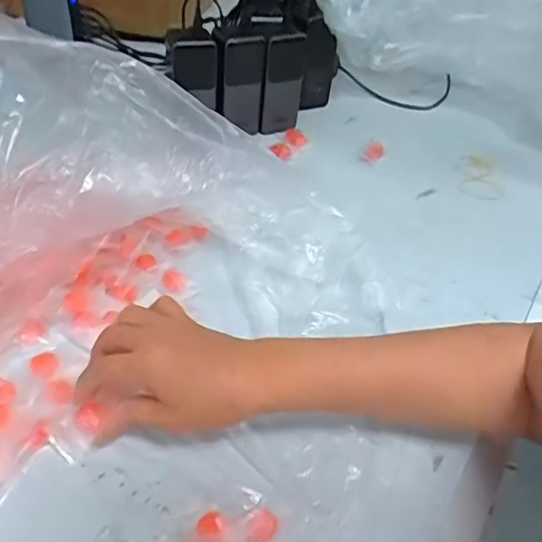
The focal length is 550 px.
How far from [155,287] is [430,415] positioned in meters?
0.272

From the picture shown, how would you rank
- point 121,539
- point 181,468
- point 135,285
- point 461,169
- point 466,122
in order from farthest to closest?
point 466,122
point 461,169
point 135,285
point 181,468
point 121,539

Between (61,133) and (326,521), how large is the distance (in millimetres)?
317

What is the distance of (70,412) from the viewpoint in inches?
15.90

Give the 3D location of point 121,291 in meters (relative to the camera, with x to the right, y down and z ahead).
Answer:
(-0.135, 0.019, 0.502)

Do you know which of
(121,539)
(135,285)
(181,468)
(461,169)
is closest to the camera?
(121,539)

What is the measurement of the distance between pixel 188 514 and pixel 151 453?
0.053 m

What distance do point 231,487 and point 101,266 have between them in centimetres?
24.2

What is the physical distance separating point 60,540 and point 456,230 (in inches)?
19.95

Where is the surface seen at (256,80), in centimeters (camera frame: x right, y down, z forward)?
(-1.9, -25.1, 73.0)

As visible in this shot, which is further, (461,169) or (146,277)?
(461,169)

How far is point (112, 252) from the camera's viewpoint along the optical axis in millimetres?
521

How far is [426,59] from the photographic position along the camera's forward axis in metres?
0.917

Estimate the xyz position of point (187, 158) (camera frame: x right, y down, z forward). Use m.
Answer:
(-0.064, -0.086, 0.424)

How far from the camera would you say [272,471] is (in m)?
0.397

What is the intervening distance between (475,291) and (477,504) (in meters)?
0.235

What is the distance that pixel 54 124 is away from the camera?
0.376 meters

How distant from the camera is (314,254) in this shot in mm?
541

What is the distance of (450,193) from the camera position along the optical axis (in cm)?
71.1

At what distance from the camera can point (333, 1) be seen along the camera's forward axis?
0.741 meters

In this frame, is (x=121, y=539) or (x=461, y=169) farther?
(x=461, y=169)

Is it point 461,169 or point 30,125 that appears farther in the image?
point 461,169

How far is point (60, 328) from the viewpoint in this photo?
1.557 feet
